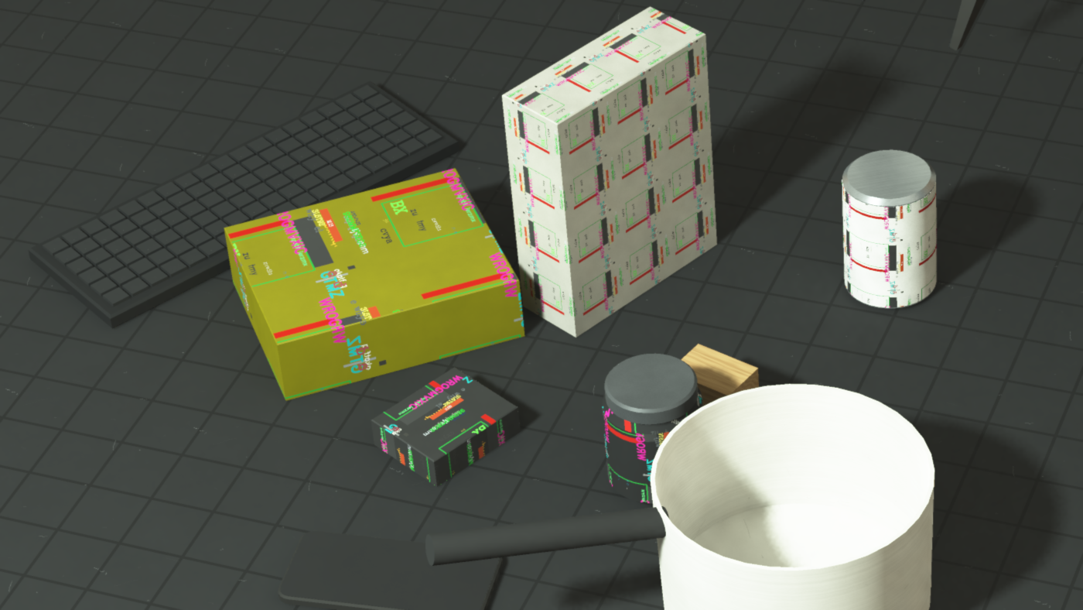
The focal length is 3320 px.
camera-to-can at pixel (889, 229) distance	2.61 metres
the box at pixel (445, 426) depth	2.55 metres
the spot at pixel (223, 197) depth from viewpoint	2.83 metres
